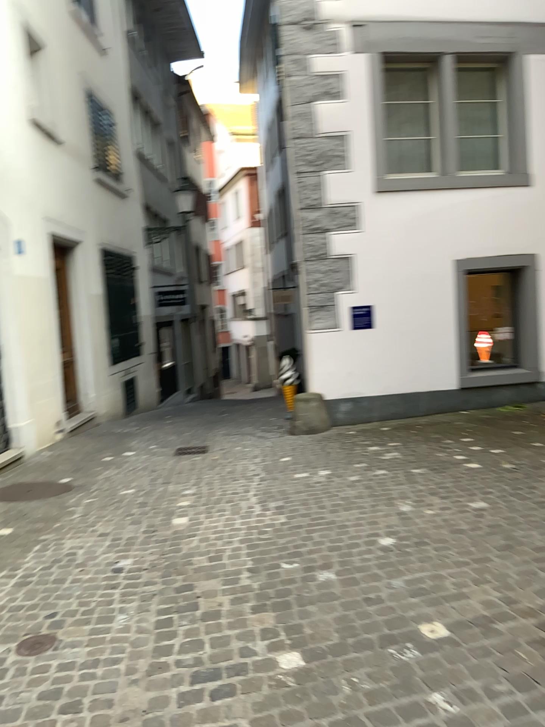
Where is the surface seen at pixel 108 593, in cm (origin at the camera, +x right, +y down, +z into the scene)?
(-82, 120, 306)

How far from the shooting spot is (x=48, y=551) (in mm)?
3729

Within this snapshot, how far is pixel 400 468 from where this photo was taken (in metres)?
4.85

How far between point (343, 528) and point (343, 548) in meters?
0.32

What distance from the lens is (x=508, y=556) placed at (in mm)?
3006

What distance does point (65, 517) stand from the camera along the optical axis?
14.4ft

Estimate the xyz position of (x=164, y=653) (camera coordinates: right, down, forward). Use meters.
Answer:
(-0.43, 1.20, 2.46)

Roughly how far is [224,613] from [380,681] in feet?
2.82

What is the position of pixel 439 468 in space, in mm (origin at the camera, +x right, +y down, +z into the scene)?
(1306, 875, 4699)

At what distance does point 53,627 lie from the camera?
2.74 metres

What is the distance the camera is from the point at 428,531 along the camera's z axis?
11.3ft

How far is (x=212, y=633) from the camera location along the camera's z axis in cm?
258

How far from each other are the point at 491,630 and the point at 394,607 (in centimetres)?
41

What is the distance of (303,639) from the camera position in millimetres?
2449

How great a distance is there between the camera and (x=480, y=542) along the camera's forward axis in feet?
10.5
